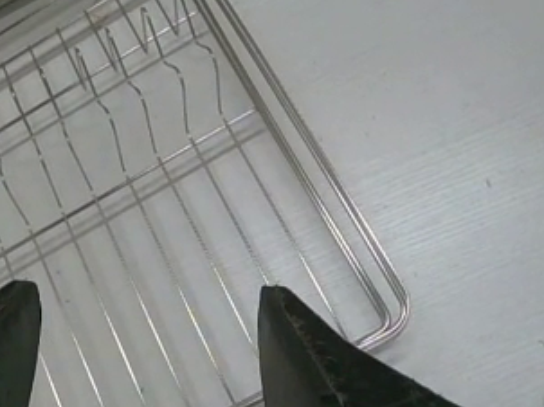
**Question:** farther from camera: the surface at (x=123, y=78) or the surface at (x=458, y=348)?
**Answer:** The surface at (x=123, y=78).

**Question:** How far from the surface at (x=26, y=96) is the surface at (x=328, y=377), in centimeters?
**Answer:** 59.5 centimeters.

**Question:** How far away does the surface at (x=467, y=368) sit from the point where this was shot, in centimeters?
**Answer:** 49.3 centimeters.

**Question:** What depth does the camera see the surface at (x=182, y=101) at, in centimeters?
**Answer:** 59.5 centimeters.

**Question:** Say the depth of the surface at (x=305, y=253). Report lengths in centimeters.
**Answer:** 53.6 centimeters.

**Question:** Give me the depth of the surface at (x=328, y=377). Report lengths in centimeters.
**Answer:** 9.3 centimeters.

